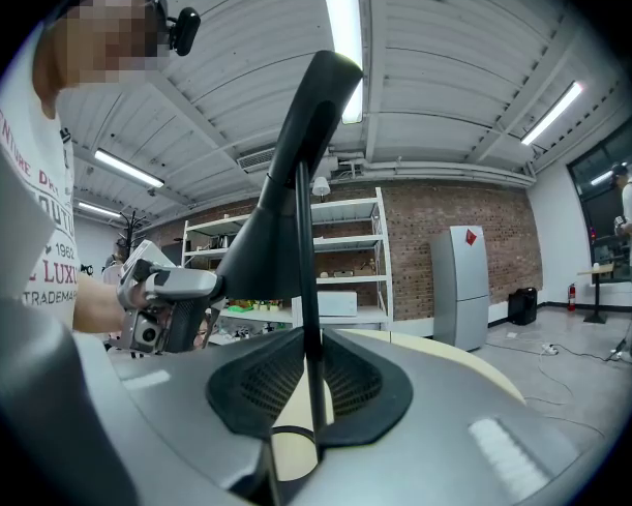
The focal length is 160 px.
the stem at (305, 251) observed depth: 0.3 feet
sensor-to-surface at (215, 247) distance: 6.7 feet
the surface at (209, 142) z distance from camera: 4.8 feet
larger camera distance the surface at (241, 121) or the surface at (356, 113): the surface at (241, 121)
distance between the stem at (305, 251) and the surface at (209, 142): 7.7 feet
the surface at (335, 194) camera distance: 8.0 feet
lens-to-surface at (241, 120) distance: 4.7 feet
depth of the surface at (365, 162): 6.4 feet
